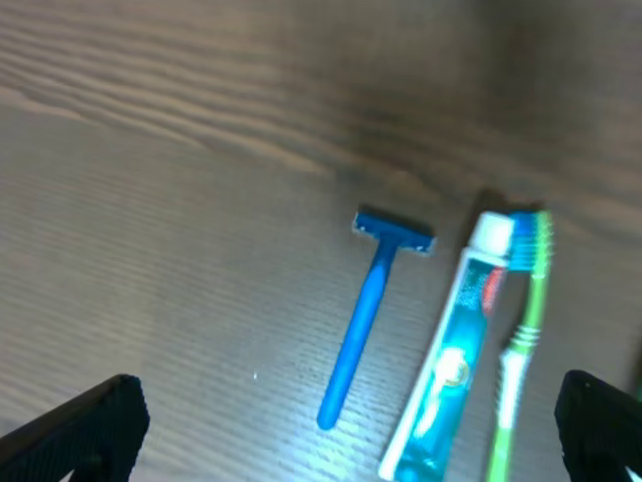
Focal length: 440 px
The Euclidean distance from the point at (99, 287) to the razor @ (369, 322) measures 0.163 m.
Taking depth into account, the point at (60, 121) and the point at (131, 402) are 0.241 m apart.
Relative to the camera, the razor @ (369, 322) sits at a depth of 0.227 m.
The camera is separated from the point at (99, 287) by 0.264 m.
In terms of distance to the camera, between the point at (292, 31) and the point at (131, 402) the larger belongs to the point at (292, 31).
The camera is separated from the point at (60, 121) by 0.271 m.
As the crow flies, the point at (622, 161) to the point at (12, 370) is 0.368 m.
